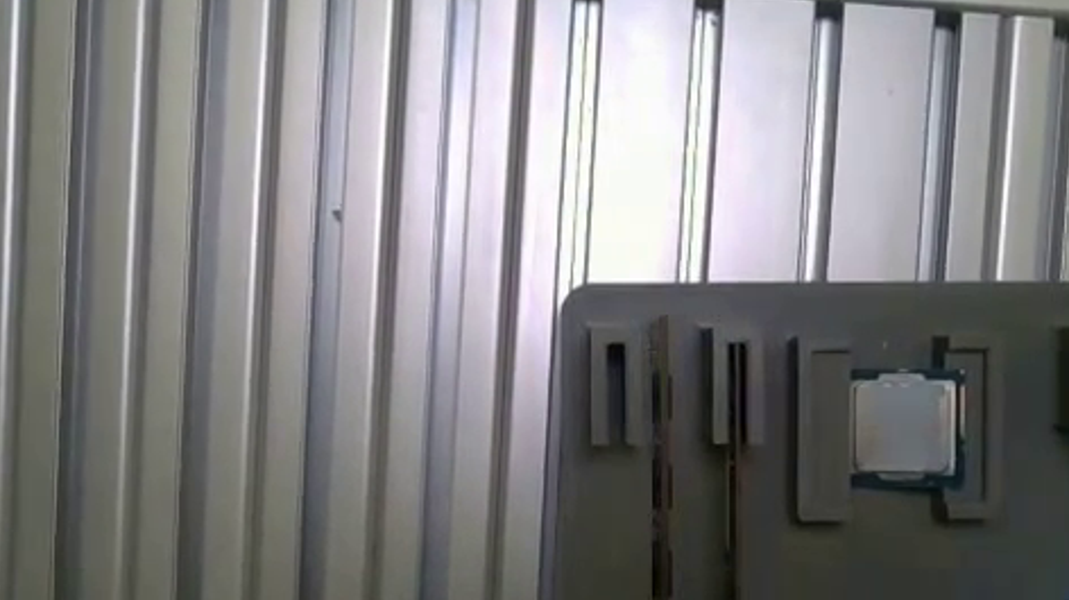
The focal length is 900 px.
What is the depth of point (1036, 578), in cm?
28.8
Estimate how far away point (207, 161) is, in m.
0.28
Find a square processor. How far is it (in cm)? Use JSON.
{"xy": [907, 415], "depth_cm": 27.6}
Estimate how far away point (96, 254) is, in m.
0.28
